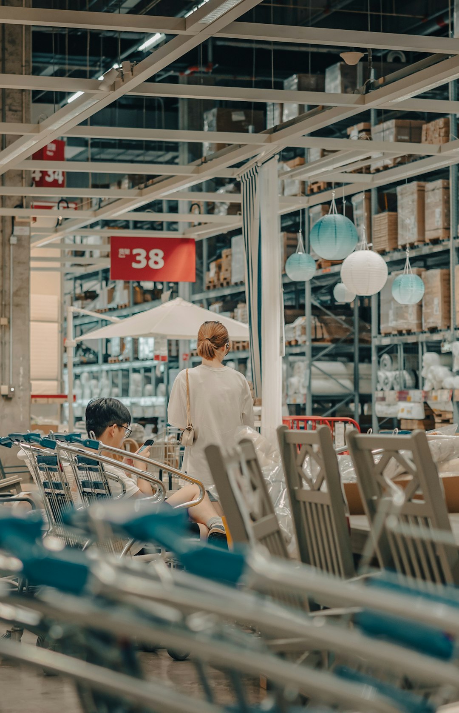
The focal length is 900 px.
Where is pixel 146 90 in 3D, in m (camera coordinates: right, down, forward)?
(-0.66, -2.12, 7.18)

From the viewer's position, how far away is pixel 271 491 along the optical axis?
4613 millimetres

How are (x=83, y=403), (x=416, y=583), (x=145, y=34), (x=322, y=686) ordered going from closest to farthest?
(x=322, y=686), (x=416, y=583), (x=145, y=34), (x=83, y=403)

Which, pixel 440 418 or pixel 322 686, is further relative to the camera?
pixel 440 418

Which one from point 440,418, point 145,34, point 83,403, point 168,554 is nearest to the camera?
point 168,554

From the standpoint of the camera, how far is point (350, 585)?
1.13 m

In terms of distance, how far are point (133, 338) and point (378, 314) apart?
7767 mm

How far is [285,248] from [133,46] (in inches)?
221

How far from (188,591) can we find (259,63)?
55.6ft

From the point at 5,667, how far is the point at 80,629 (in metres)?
3.34

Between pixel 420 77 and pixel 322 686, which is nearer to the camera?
pixel 322 686

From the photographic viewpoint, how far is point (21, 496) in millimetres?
4766

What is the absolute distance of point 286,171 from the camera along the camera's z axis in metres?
9.52

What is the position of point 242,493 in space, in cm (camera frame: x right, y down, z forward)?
(4, 40, 263)

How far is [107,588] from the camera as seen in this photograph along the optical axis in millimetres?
1084

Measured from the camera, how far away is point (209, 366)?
5.52m

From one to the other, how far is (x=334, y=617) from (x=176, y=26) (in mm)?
4388

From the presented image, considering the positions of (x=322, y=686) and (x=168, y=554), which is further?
(x=168, y=554)

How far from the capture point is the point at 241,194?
29.9ft

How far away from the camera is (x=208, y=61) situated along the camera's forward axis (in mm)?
16844

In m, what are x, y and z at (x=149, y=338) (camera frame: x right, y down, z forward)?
(-1.69, -0.38, 19.05)

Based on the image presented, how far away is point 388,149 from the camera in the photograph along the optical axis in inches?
338

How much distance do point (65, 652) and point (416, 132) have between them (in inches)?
414
